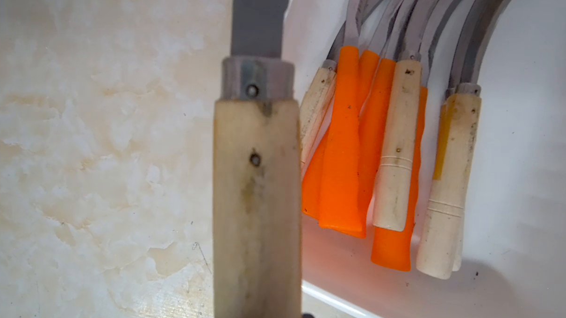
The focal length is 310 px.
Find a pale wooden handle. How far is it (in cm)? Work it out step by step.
Pixel: (256, 128)
Edges: (213, 274), (300, 273)
Apparent span = √((300 − 213)² + (274 − 273)²) = 87 px
True span ≈ 2.1 cm
Depth = focal length × true span ÷ apparent span = 310 × 2.1 ÷ 87 = 7.5 cm
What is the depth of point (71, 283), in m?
0.319
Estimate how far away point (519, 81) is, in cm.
26.9
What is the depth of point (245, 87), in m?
0.072
